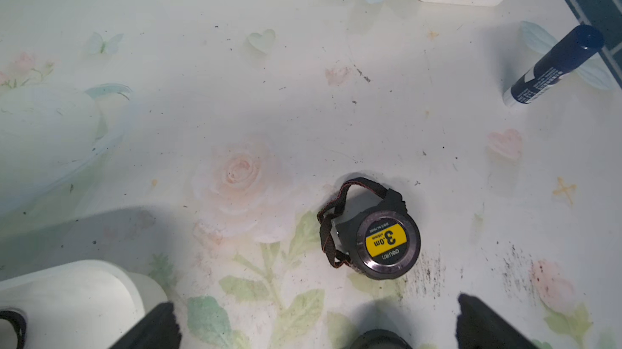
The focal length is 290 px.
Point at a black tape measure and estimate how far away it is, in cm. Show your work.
Location: (378, 236)
Edges: (357, 270), (382, 186)
Apparent size = √((382 − 357)² + (270 − 186)²) = 88 px
Actual size ≈ 7.9 cm
Depth = focal length × actual size ÷ apparent size = 290 × 7.9 ÷ 88 = 26.0 cm
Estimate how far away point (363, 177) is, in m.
0.30
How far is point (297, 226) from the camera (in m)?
0.28
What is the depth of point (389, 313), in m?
0.26
